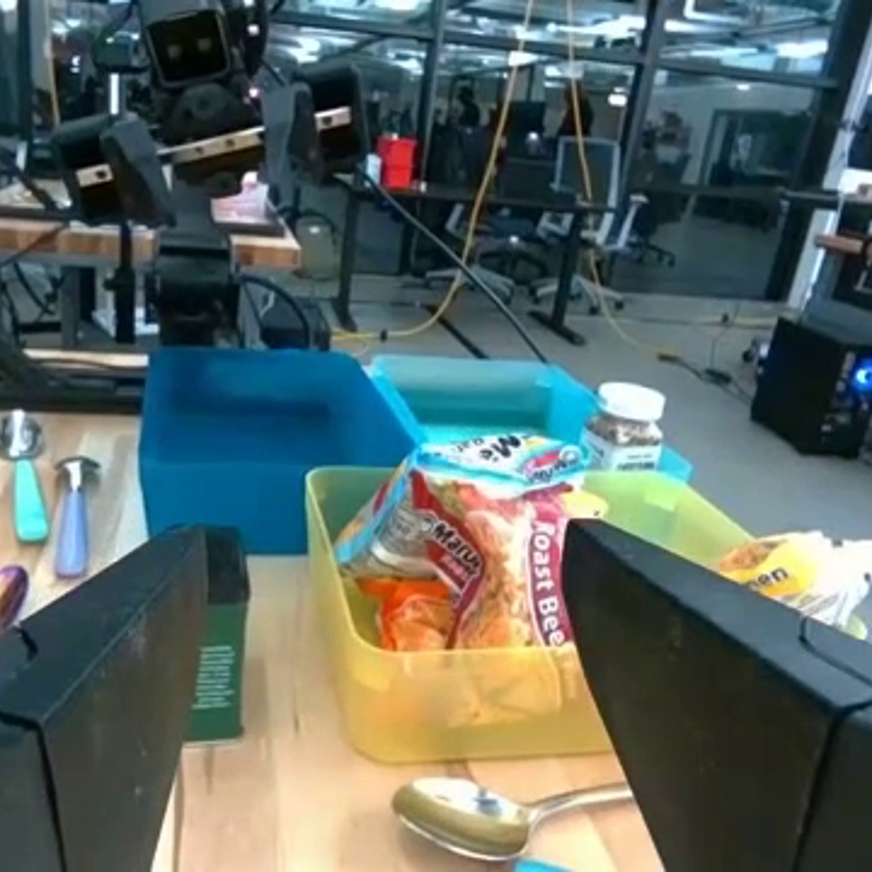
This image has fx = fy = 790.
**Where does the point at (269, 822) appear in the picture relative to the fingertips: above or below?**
The point at (269, 822) appears below the fingertips in the picture.

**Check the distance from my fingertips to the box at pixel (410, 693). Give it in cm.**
About 25.2 centimeters from the box at pixel (410, 693).

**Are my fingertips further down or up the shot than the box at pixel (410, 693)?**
The fingertips are further up in the shot.

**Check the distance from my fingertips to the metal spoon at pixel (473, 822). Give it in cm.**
About 25.0 centimeters from the metal spoon at pixel (473, 822).

